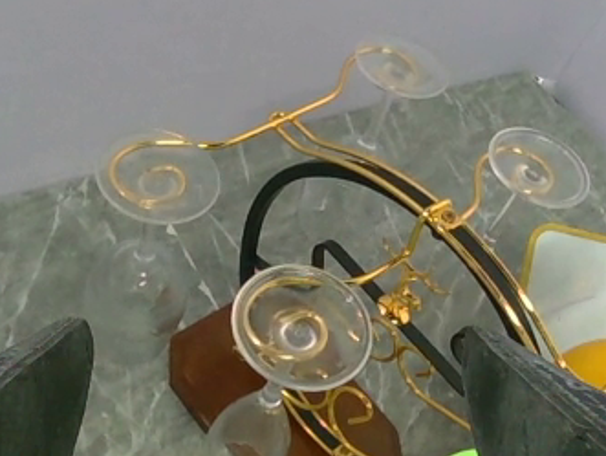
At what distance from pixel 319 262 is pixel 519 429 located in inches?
15.35

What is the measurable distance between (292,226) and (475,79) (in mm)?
398

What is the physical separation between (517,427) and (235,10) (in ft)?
1.933

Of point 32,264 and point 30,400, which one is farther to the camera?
point 32,264

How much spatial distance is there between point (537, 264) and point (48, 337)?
1.850ft

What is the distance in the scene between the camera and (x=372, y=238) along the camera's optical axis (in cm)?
76.8

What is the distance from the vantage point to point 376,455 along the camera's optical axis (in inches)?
23.41

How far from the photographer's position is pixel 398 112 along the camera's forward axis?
90.6 centimetres

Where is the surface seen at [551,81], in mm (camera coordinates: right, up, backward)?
(364, 214, -1064)

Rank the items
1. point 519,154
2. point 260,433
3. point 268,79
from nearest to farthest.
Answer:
point 260,433 < point 519,154 < point 268,79

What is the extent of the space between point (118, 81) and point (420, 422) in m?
0.412

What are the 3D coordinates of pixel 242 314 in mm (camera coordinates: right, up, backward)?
(-30, -42, -350)

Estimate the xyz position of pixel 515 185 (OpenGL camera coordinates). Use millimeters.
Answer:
(137, 27, -469)

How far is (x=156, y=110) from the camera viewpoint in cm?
70.3

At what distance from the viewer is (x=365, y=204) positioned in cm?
79.6

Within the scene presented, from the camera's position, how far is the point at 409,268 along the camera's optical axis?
0.438 metres

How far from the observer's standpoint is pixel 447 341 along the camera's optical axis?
71.2 centimetres

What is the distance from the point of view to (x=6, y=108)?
602 millimetres

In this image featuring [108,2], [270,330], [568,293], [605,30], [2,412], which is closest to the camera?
[2,412]

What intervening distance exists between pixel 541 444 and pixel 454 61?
2.835ft

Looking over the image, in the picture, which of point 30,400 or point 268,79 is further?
point 268,79

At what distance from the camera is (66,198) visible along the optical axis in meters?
0.695
